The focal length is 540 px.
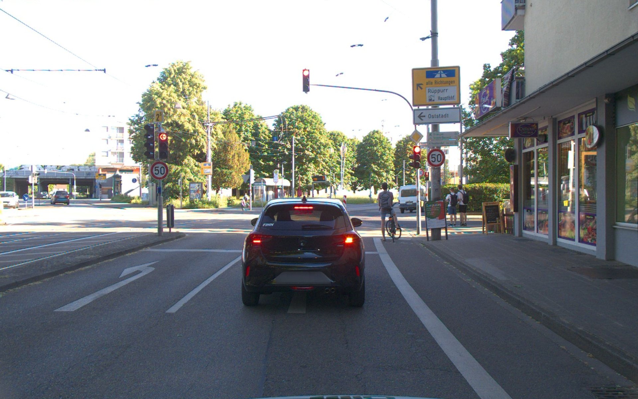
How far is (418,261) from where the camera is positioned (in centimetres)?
1215

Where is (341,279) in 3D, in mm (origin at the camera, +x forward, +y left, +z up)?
(6884, -217, -1016)

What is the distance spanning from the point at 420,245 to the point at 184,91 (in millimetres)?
48765

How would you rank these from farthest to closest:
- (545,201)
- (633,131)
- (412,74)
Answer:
1. (412,74)
2. (545,201)
3. (633,131)

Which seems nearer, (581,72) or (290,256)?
(290,256)

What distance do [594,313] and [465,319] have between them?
1507mm

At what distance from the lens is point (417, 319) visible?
22.1 ft

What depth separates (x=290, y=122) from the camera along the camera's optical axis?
2970 inches

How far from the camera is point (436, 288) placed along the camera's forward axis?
8716 mm

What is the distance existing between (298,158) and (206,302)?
70016 millimetres

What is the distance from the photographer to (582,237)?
40.3 ft

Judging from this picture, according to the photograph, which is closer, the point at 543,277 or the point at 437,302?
the point at 437,302

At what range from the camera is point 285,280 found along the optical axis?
6758 millimetres

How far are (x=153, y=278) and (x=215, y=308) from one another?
297 centimetres

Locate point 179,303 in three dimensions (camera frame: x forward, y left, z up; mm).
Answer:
(7429, 2009, -1412)

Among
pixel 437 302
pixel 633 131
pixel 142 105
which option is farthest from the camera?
pixel 142 105

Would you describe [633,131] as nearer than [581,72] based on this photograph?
No

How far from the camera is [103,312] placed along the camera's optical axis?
687cm

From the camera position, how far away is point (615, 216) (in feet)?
34.9

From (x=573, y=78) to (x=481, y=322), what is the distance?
4.92m

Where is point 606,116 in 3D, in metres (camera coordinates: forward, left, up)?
(10.69, -5.63, 1.52)

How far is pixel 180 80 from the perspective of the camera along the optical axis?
201 ft

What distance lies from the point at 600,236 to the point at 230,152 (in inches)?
2197
